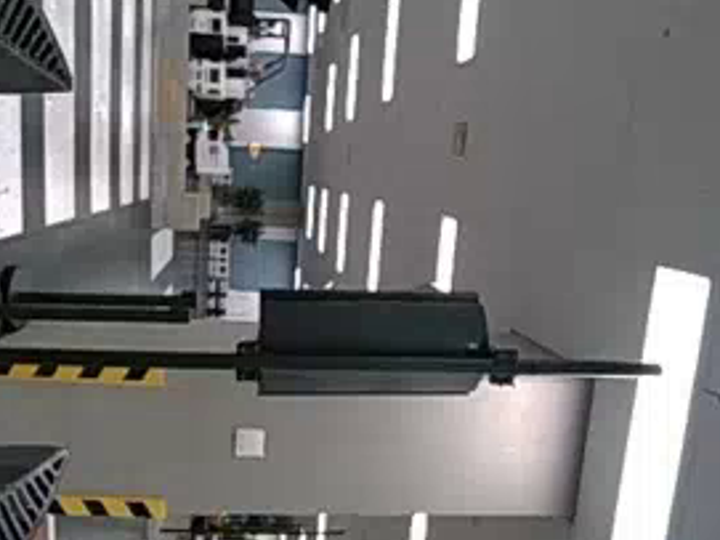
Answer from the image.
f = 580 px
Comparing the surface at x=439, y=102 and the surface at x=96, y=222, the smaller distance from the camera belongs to the surface at x=96, y=222.
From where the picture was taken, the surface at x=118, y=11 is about 4.34 m away.
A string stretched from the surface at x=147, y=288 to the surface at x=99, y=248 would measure 2.25 m.
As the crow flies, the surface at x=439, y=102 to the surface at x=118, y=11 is 2.73 m.
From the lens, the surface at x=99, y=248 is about 4.12 m away.
